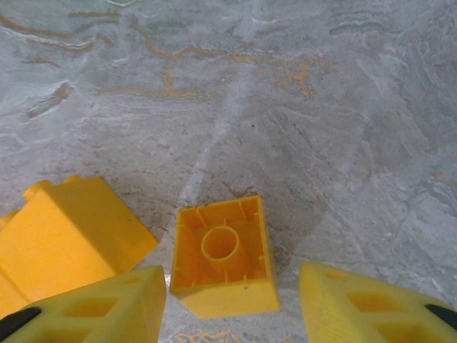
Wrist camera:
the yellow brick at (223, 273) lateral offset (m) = left by 0.003
